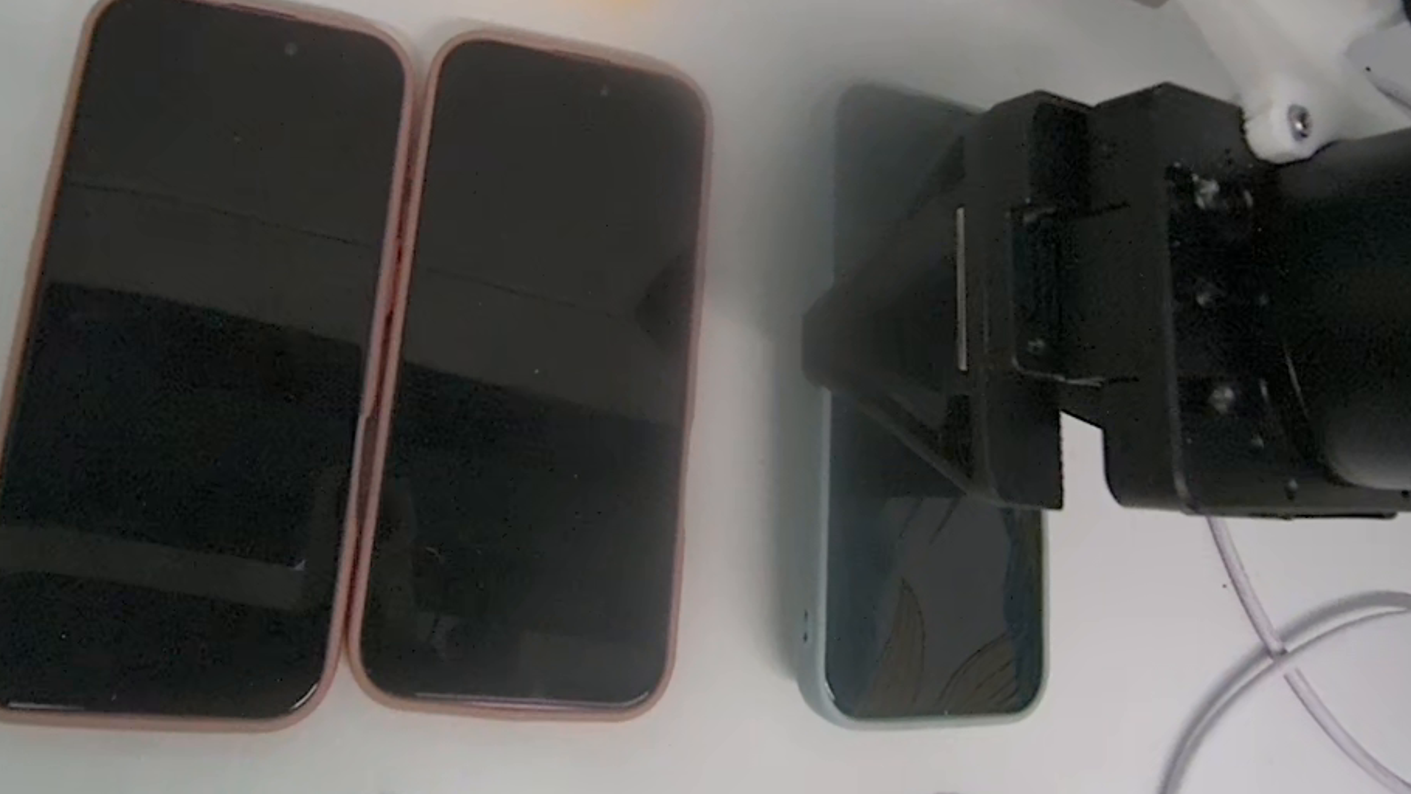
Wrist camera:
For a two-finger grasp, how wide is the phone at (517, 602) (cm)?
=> 7.1 cm
